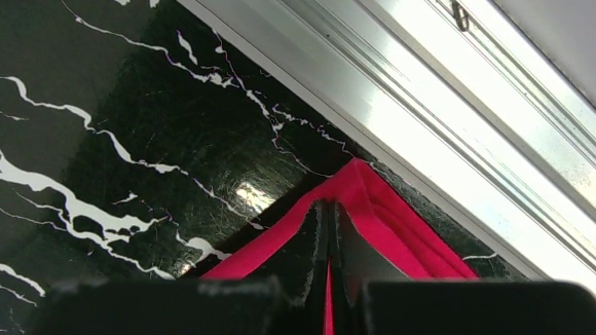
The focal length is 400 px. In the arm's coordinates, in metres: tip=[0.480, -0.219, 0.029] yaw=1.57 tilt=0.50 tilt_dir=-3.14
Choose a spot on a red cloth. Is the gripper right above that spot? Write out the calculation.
Red cloth: at (382, 216)
Going straight down, the gripper lands at: (328, 195)
Offset right in the picture ≈ 0.021 m
Offset up in the picture ≈ -0.009 m
Picture right, in the arm's axes = (cos(yaw), sin(yaw)) = (cos(1.57), sin(1.57)) = (0.001, 1.000)
Picture up, in the arm's axes = (-sin(yaw), cos(yaw)) = (-1.000, 0.001)
Move = offset right * picture right + offset up * picture up = 0.021 * (0.001, 1.000) + (-0.009) * (-1.000, 0.001) = (0.009, 0.021) m
New position = tip + move = (0.480, -0.219) + (0.009, 0.021) = (0.489, -0.198) m
Length of the move = sqrt(0.009^2 + 0.021^2) = 0.023 m
Lined up (within 0.02 m)? 0.023 >= 0.02, so no
